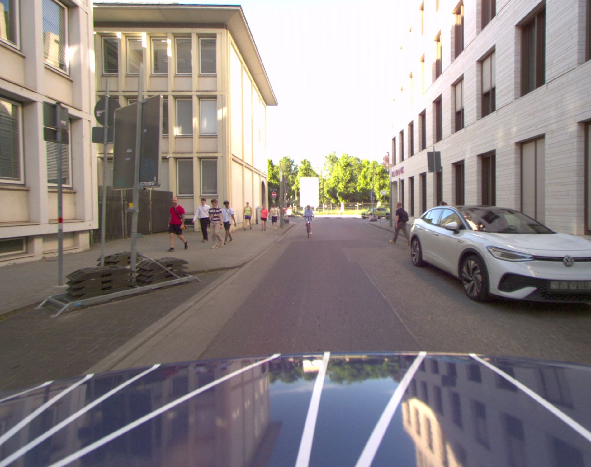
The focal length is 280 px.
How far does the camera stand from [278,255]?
10466 mm

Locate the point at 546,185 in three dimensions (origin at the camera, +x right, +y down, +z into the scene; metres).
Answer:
(7.77, -1.47, 7.79)

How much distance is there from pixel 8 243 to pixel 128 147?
4.12m

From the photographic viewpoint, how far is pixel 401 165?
22.3m

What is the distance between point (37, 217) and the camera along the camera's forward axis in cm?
774

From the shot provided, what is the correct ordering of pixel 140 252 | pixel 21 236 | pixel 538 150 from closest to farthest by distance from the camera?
pixel 21 236, pixel 538 150, pixel 140 252

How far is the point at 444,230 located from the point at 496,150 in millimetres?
6826

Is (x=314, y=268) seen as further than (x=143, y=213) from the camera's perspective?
No

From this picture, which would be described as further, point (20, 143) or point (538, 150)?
point (538, 150)

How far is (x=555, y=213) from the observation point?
7.35 m

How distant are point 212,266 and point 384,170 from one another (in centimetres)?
4713

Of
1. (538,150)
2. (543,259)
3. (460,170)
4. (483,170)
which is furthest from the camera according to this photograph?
(460,170)

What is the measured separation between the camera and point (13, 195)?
7356mm

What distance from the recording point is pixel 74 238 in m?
9.07

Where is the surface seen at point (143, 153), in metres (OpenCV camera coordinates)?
(-2.54, -1.39, 5.10)

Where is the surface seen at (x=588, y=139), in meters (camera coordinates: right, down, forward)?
(7.70, -2.45, 6.38)

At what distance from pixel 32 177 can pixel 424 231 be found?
961cm

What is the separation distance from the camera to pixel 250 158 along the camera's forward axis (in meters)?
20.5

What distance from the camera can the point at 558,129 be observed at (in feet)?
23.0

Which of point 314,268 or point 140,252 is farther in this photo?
point 140,252

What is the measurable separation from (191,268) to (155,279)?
7.47 ft

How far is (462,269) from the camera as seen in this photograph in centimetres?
461

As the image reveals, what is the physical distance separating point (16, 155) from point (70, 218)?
6.68 feet
